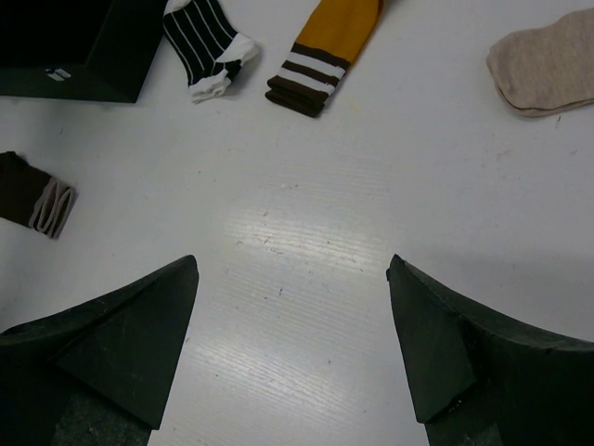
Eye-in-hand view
(1) Tell me, which is closer to the gripper's fingertips: the striped cuff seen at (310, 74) or the short black-and-white striped sock seen at (213, 51)?
a. the striped cuff
b. the short black-and-white striped sock
Solution: a
(2) Toward the brown sock seen at (541, 69): does the short black-and-white striped sock seen at (213, 51) go closer to the camera or farther from the camera?
a. closer
b. farther
Solution: a
(3) Looking at this image, is the gripper to the left of the brown sock seen at (541, 69)?
a. Yes
b. No
Solution: a
